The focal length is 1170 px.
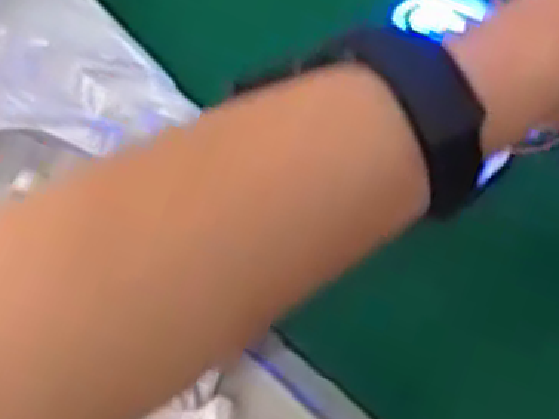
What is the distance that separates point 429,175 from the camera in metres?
0.370

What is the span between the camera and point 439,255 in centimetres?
65.4

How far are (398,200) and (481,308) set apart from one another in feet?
1.014

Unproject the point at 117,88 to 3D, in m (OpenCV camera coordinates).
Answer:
(-0.067, -0.051, 0.506)

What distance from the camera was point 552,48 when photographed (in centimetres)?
37.0

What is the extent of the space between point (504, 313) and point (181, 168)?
0.378 m

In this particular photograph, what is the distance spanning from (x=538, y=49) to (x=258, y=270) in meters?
0.114

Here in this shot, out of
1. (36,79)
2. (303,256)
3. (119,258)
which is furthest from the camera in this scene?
(36,79)

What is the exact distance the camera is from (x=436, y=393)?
66.5cm

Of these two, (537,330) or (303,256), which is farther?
(537,330)

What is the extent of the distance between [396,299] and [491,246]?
0.205 ft

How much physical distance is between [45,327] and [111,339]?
0.77 inches

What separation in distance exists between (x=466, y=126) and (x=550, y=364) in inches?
13.92

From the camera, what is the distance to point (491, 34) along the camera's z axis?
36.3cm

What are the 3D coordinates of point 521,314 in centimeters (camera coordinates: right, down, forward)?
(13.9, 6.1, 66.8)

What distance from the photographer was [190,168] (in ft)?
1.081

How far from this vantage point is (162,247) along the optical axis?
32.8 cm

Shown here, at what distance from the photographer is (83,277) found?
1.052ft

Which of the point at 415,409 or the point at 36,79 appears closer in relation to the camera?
the point at 36,79

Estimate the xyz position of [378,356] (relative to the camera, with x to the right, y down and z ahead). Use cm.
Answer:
(5.5, 8.2, 65.5)

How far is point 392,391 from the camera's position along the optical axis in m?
0.660

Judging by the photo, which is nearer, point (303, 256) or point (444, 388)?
point (303, 256)

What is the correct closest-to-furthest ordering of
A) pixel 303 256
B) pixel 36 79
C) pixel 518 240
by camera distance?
pixel 303 256, pixel 36 79, pixel 518 240
